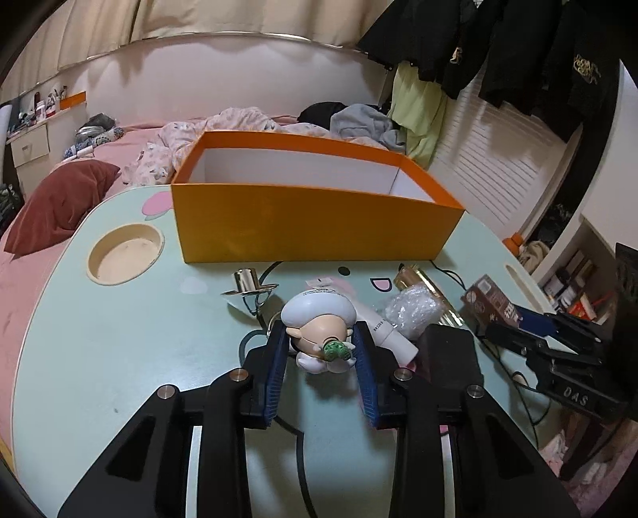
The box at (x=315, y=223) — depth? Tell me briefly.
Its depth is about 17.2 centimeters.

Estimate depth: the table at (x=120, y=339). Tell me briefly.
It's about 11.3 centimeters away.

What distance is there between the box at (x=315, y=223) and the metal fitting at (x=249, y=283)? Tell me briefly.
6.3 centimeters

